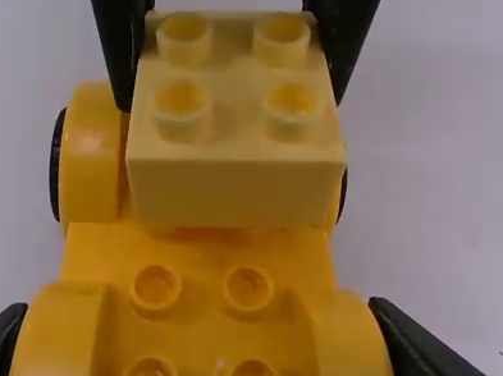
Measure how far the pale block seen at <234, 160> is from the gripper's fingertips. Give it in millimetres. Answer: 38 millimetres
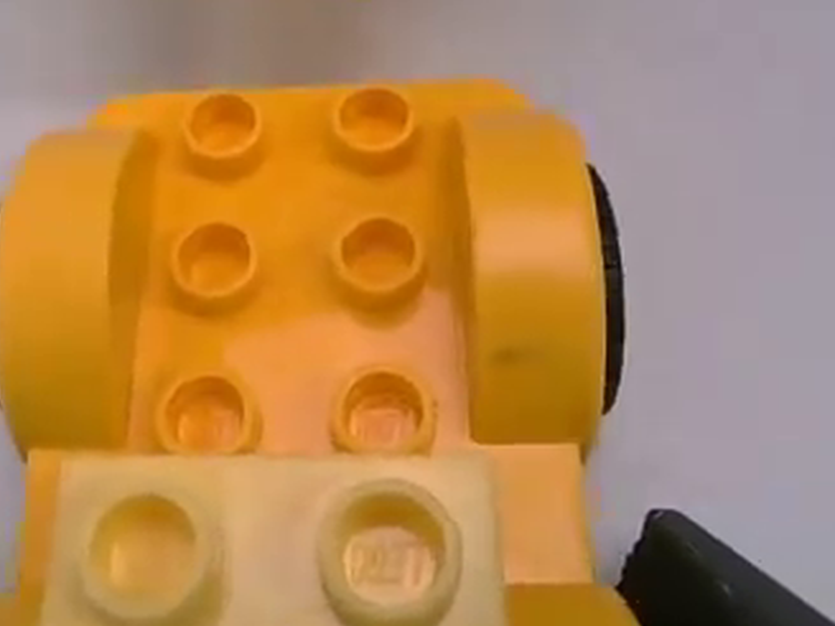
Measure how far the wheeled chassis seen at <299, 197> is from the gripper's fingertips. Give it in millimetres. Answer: 37 millimetres
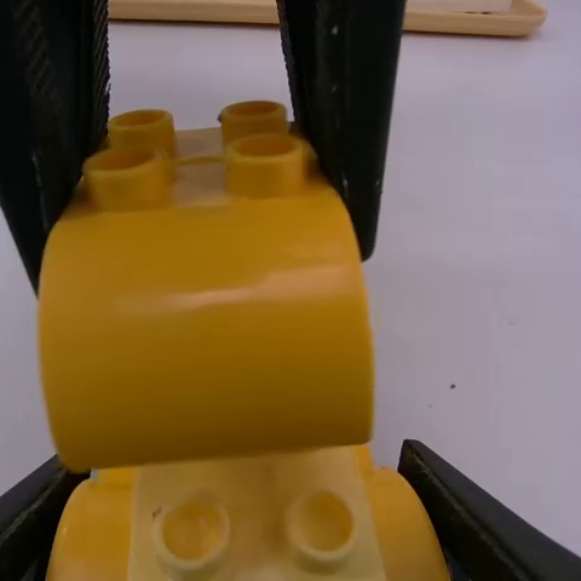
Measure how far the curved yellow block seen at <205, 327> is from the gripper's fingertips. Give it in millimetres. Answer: 57 millimetres
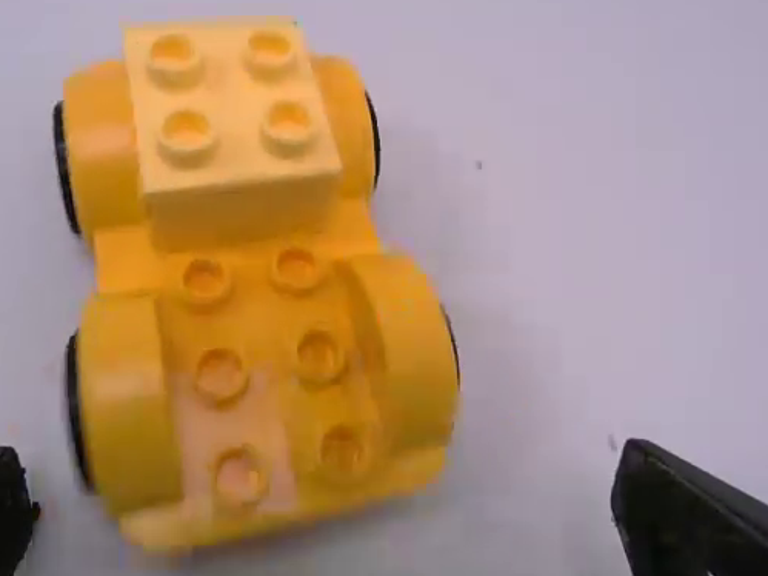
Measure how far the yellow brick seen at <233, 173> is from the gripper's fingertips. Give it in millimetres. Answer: 50 millimetres
